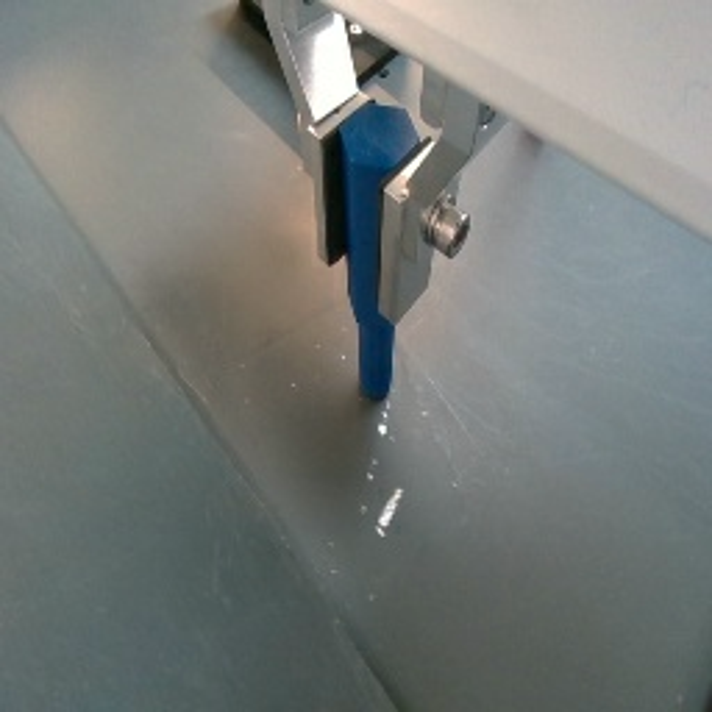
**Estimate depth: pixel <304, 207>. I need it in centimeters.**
around 25 centimeters

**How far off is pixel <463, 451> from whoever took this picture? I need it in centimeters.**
around 19 centimeters

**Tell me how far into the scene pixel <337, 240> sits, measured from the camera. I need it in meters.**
around 0.15 meters

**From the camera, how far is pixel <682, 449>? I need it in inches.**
around 8 inches

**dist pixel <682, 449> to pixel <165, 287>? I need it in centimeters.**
around 26 centimeters

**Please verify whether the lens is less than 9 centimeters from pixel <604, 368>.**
no

